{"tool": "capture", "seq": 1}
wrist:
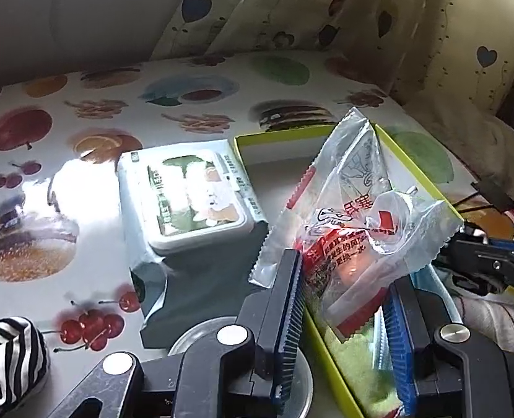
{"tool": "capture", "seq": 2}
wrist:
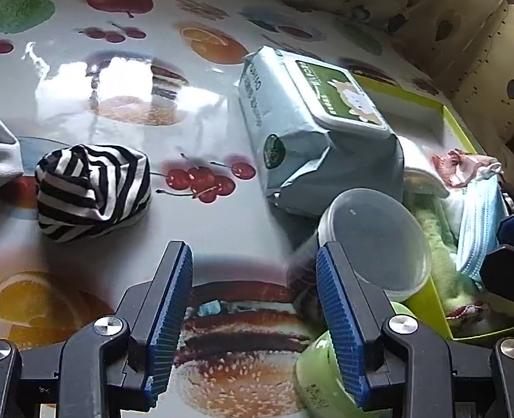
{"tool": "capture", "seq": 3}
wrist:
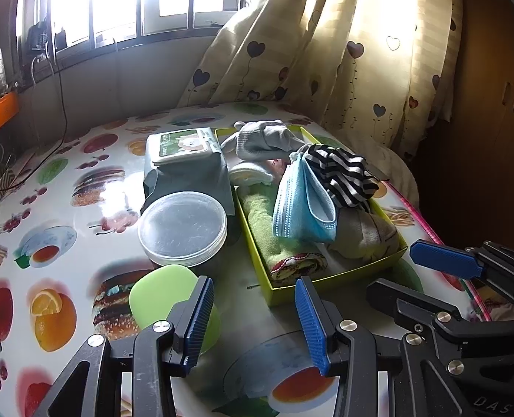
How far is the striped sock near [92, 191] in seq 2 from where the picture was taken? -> ~186 mm
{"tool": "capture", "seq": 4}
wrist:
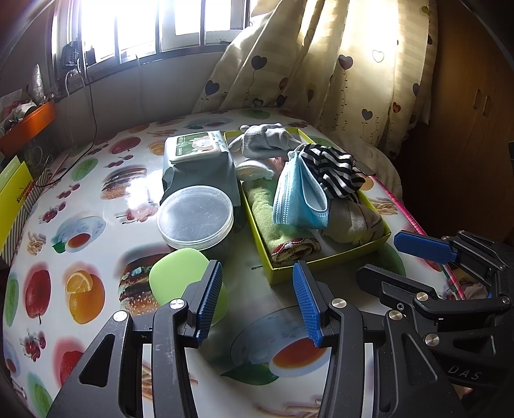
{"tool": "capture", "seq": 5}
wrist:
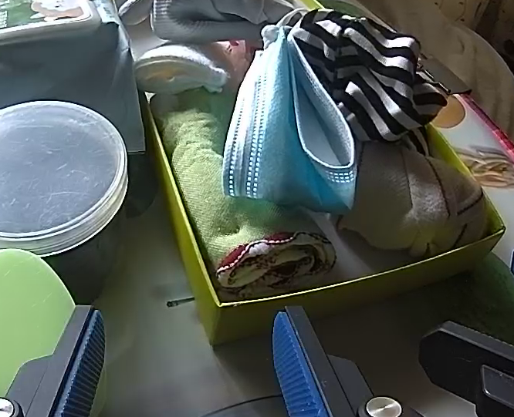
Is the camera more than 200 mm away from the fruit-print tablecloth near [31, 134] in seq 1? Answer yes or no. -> Yes
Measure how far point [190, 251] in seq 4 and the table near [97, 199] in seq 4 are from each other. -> ~261 mm
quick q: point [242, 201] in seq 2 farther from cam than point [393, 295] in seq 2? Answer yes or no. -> Yes
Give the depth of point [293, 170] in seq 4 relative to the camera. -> ~195 mm
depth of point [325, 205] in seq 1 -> ~125 mm
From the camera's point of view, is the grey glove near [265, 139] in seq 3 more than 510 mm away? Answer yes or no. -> No
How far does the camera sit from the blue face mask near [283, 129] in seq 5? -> ~185 mm
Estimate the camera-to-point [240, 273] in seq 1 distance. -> ~221 mm
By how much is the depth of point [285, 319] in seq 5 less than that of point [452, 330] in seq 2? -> 110 mm
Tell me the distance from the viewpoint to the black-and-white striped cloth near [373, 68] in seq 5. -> ~199 mm
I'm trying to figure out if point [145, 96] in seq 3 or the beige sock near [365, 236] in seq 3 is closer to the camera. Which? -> The beige sock near [365, 236] in seq 3
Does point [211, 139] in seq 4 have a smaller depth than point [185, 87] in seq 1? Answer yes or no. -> Yes
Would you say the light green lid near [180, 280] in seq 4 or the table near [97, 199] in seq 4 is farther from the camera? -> The table
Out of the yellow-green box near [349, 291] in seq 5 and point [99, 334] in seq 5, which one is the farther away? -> The yellow-green box near [349, 291] in seq 5
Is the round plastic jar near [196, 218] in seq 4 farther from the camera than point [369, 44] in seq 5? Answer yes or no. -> No
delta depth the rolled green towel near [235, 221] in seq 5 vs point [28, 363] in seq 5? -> ~94 mm
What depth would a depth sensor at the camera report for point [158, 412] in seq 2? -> ~164 mm
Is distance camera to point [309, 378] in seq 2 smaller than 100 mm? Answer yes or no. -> No
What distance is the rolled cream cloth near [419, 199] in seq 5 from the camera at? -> ~202 mm
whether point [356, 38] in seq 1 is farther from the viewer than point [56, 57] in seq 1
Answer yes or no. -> Yes
